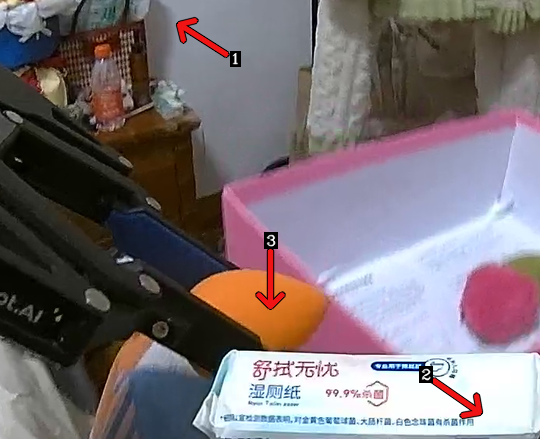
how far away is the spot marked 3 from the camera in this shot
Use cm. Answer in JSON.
{"result_cm": 19.7}
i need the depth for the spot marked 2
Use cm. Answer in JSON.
{"result_cm": 10.9}
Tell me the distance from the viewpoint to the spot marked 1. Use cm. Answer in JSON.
{"result_cm": 149.5}
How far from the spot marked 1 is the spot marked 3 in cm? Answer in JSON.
{"result_cm": 143.4}
